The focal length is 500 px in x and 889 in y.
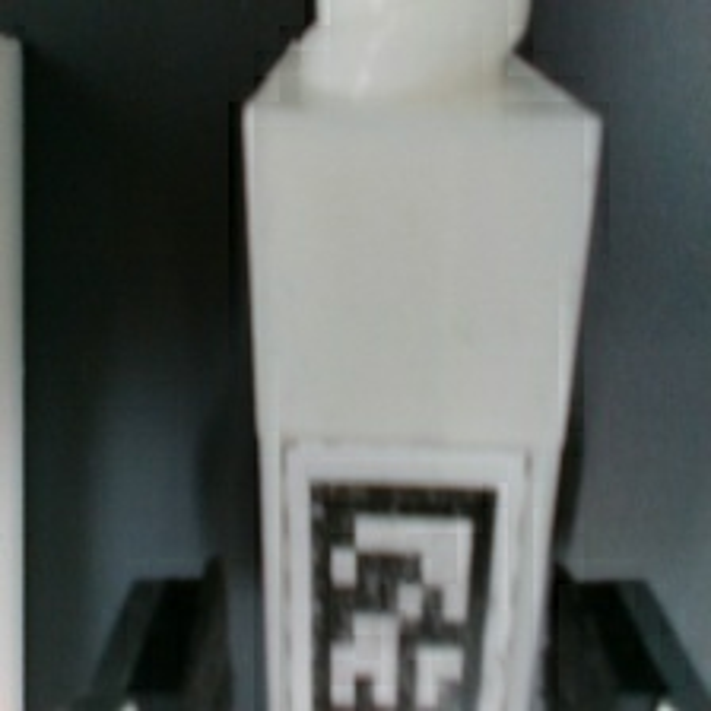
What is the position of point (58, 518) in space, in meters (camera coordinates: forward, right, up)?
(0.113, -0.068, -0.021)

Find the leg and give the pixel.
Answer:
(420, 318)

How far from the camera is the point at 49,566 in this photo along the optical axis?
115mm

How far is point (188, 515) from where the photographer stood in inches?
4.39

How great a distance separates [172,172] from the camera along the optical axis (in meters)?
0.10

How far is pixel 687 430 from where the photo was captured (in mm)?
106

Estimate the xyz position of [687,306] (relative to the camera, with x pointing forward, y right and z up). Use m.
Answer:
(0.100, 0.065, 0.005)

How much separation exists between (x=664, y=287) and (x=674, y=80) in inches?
0.88

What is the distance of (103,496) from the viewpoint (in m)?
0.11

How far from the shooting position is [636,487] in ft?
0.36

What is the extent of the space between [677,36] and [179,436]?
10.6cm

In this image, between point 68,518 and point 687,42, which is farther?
point 68,518

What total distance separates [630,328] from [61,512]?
0.405 ft

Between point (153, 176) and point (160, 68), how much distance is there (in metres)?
0.01

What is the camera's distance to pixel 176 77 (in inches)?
3.64

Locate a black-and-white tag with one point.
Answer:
[398, 588]

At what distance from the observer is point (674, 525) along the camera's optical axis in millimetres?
110

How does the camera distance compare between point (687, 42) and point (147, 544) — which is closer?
point (687, 42)

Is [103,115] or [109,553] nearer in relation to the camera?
[103,115]
